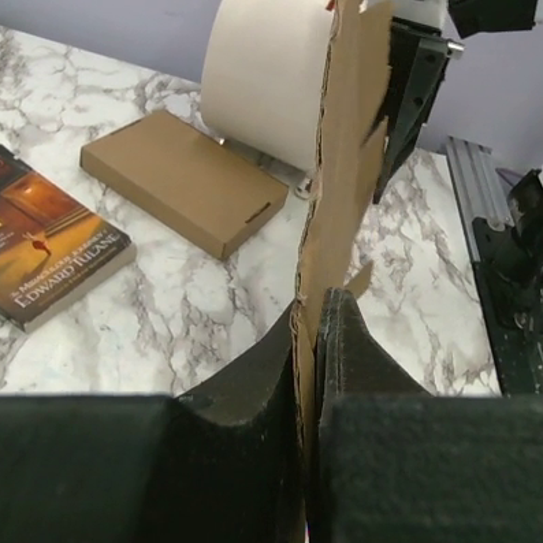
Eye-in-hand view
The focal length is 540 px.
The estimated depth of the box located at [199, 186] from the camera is 61 cm.
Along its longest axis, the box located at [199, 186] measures 21 cm.
